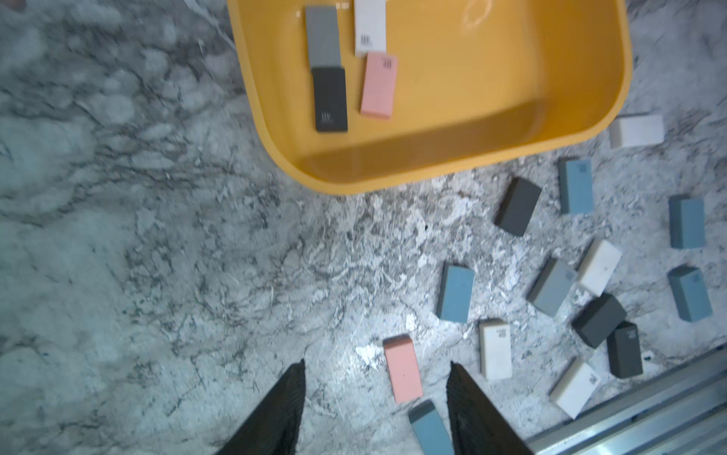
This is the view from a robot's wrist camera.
> From this vantage point, how far off is the grey eraser seen at (323,37)?
A) 39.9 cm
B) 19.4 cm
B) 19.4 cm
> Please determine how far apart the pink eraser seen at (403,367) and the grey eraser seen at (323,37) are.
A) 36.7 cm
B) 25.3 cm
C) 53.3 cm
B) 25.3 cm
> For this image, determine the depth of the pink eraser seen at (403,367).
A) 5.6 cm
B) 21.0 cm
C) 10.9 cm
D) 40.4 cm
B) 21.0 cm
